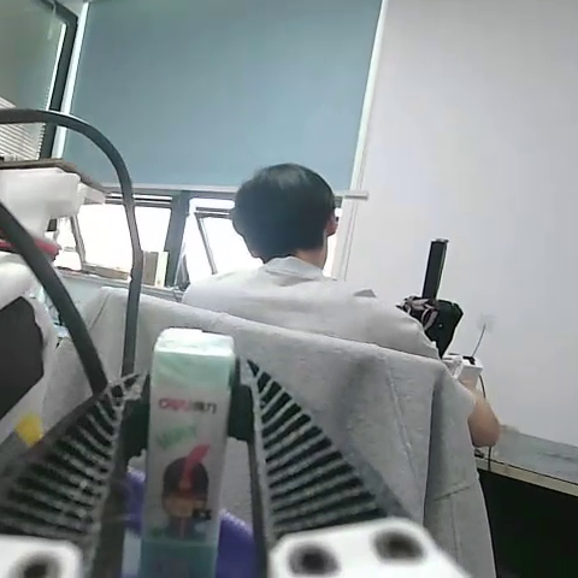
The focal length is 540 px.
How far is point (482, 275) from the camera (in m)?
1.683
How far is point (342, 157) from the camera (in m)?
2.038
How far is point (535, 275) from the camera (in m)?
1.600
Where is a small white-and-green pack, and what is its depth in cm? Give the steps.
Pixel: (189, 447)
Edge pixels: (147, 452), (224, 457)
Size in the image = sqrt((224 - 147)^2 + (457 - 452)^2) = 77 px
Physical size: about 1.8 cm
Distance from the camera = focal length * physical size / size in the image = 540 * 1.8 / 77 = 12.6 cm
